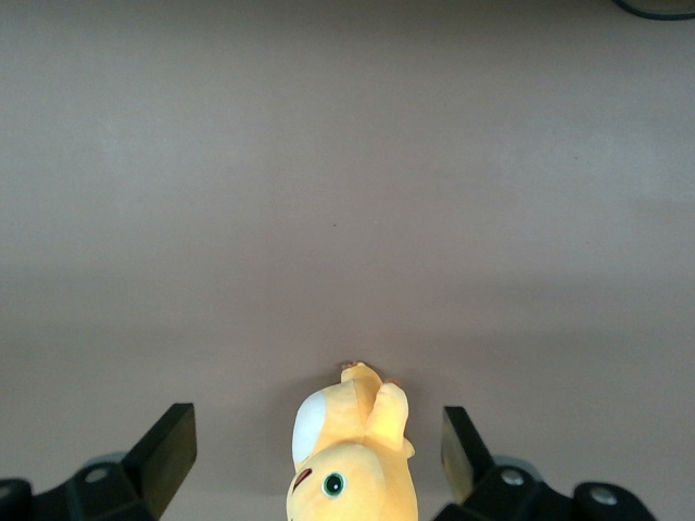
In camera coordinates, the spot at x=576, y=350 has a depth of 54 cm.
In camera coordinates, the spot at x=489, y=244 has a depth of 52 cm.
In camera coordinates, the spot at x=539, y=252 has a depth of 52 cm.
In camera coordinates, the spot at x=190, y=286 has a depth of 53 cm.
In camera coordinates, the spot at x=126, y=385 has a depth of 55 cm.
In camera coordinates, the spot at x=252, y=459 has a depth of 56 cm.
